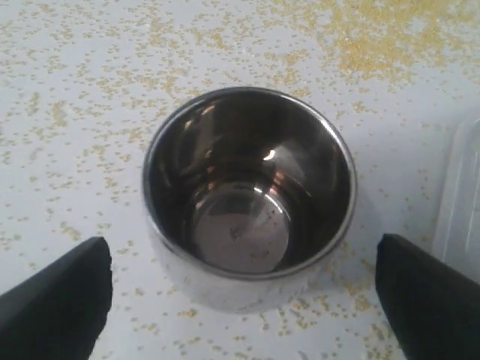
Need the left-right offset of the white tray at (457, 232) wrt the fingertips.
10.5 cm right or so.
How big is the gap between the gripper tips and the small shiny steel cup at (250, 178)?
The gap is 6.6 cm.
In gripper-forward terms, how far away is the white tray at (457, 232) from the tips?
The white tray at (457, 232) is 5.8 cm ahead.
